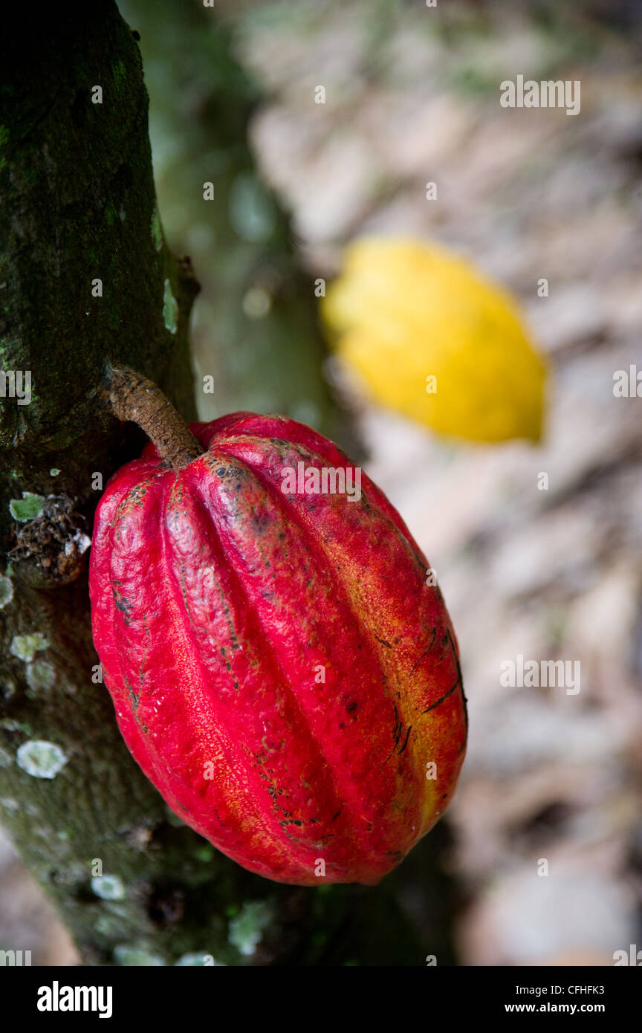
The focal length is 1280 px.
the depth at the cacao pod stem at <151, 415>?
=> 40.1 cm
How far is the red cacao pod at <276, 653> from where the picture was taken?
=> 38.5 cm
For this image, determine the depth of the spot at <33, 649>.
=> 42.8 cm
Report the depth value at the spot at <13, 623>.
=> 42.2 cm
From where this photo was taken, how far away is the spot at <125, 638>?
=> 39.0 cm
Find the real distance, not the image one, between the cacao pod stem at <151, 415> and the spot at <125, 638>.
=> 7.0 cm
